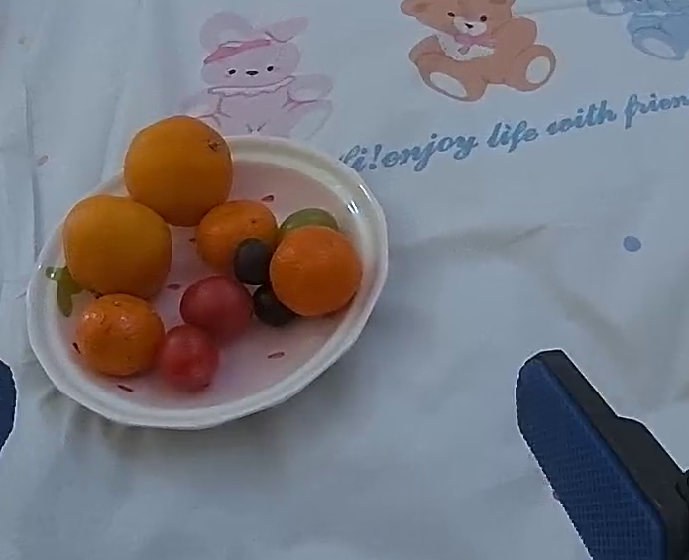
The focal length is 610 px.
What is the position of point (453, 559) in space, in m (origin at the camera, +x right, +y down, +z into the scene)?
(0.046, 0.112, 0.224)

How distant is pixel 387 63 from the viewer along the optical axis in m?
0.411

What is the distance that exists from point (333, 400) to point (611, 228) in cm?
17.0

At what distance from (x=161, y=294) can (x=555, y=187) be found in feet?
0.752

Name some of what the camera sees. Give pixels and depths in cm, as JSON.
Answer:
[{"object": "white plate", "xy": [290, 174], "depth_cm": 35.9}, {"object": "cloth", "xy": [588, 318], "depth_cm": 28.0}]

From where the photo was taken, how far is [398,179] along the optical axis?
1.154ft

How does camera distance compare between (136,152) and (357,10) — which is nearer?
(136,152)

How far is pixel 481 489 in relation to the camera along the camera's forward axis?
9.52 inches

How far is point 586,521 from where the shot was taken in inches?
3.28

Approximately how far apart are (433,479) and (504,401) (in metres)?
0.047

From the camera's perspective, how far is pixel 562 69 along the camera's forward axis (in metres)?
0.382

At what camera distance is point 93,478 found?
262 mm

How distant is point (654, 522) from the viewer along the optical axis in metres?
0.065

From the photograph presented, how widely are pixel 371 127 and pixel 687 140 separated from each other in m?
0.204

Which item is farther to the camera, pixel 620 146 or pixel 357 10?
pixel 357 10

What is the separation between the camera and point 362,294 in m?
0.294

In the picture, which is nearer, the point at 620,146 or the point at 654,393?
the point at 654,393

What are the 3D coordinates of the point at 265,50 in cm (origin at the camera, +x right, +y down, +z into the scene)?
(-5.9, -17.6, 44.4)
